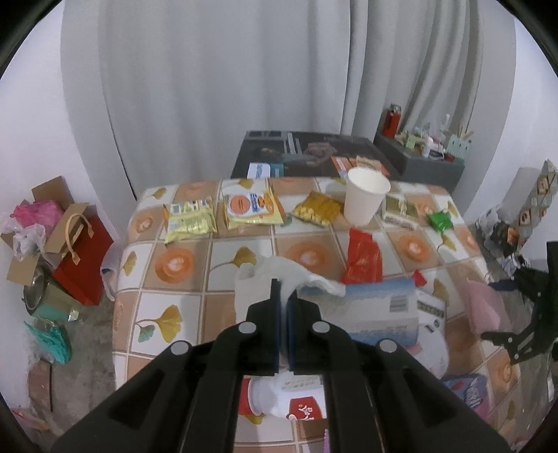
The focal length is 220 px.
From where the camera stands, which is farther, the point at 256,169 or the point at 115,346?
the point at 256,169

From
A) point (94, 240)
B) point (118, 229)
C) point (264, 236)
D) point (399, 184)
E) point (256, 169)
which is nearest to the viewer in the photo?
point (264, 236)

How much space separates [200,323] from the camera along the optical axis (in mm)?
235

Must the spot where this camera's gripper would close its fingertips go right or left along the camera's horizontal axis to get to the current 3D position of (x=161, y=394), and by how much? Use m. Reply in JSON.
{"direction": "left", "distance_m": 0.034}

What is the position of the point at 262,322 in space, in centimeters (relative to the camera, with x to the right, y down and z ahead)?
(-0.7, 3.6, 8.3)

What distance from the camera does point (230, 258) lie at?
307 mm

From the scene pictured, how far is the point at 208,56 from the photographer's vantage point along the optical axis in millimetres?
610

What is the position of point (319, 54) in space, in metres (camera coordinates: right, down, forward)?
(0.168, -0.743, 0.640)

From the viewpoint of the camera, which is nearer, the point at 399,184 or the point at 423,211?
the point at 423,211

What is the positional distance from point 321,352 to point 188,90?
38.91 inches

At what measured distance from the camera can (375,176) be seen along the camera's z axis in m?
0.326

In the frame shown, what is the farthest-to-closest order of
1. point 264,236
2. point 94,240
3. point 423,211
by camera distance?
point 94,240 > point 423,211 > point 264,236

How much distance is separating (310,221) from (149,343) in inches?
12.22

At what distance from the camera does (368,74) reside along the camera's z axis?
0.702 meters

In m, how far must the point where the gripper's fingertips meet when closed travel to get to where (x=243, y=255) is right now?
0.187

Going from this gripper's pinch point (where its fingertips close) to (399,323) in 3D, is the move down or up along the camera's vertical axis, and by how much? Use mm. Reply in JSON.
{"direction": "down", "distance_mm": 34}

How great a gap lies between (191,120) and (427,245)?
3.193ft

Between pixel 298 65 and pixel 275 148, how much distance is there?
0.448 meters

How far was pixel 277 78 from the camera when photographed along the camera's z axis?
75.1cm

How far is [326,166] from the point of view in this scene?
61.5 cm

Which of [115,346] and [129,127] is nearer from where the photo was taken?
[115,346]

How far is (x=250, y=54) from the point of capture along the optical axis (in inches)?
25.34

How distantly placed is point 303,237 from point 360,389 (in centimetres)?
29.5

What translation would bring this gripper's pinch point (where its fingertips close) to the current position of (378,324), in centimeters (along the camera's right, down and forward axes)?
(7.6, 3.3, 0.9)

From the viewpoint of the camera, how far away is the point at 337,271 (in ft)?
0.963

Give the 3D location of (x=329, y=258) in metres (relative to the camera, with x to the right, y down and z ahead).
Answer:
(0.074, 0.035, 0.311)

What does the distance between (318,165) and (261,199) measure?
1.059 feet
